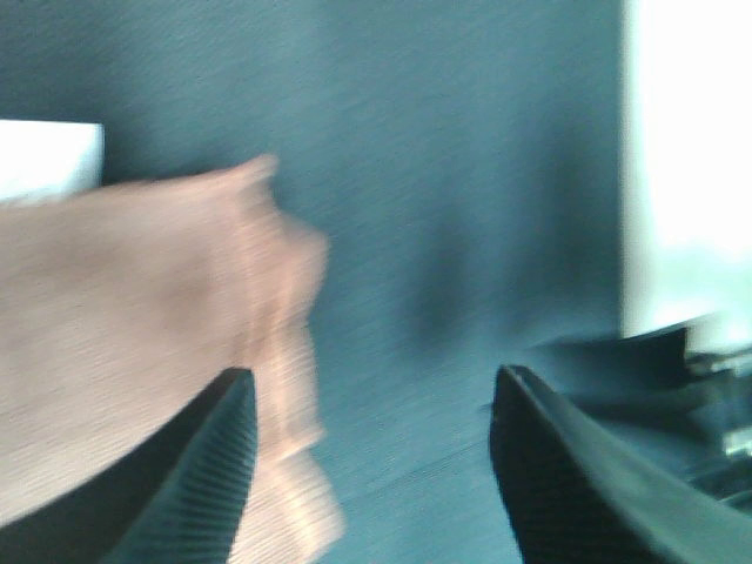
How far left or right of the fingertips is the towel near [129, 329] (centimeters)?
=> Left: 7.5 cm
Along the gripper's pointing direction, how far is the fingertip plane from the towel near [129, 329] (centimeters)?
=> 6.2 cm
